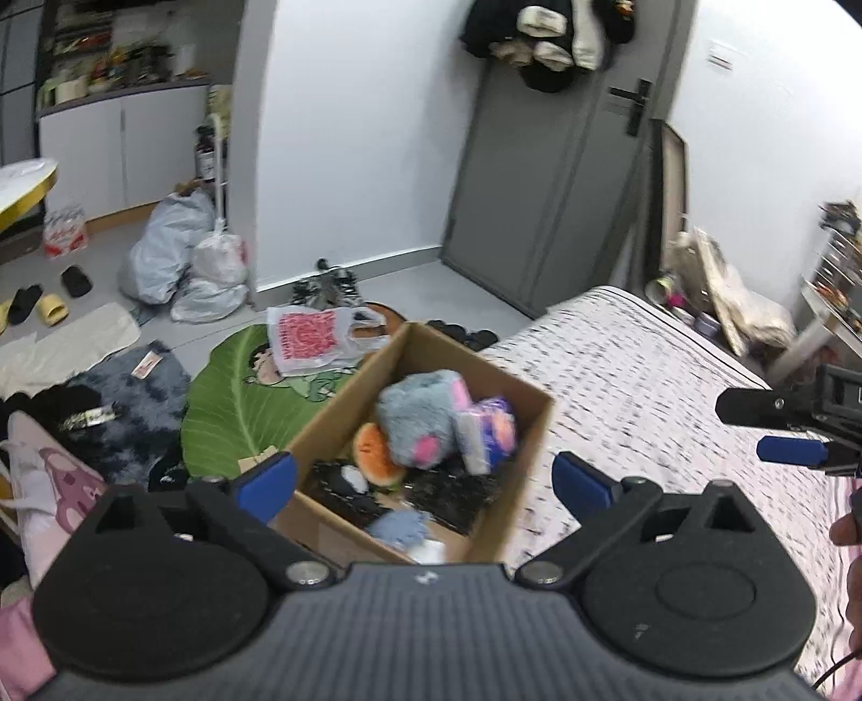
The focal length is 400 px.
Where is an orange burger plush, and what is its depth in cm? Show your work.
Location: (375, 456)
Endpoints: (358, 429), (391, 487)
Apparent size = √((391 - 358)² + (487 - 429)²) = 67 px
True size ≈ 5.8 cm
Distance = focal length · true size / apparent size = 400 · 5.8 / 67 = 34.6 cm
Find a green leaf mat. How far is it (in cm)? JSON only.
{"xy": [232, 399], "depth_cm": 96.6}
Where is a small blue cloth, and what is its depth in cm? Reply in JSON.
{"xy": [402, 526], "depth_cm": 27.2}
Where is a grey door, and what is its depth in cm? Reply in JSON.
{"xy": [544, 178], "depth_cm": 137.4}
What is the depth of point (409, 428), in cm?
31.8
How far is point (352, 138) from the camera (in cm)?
117.6
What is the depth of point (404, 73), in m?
1.13
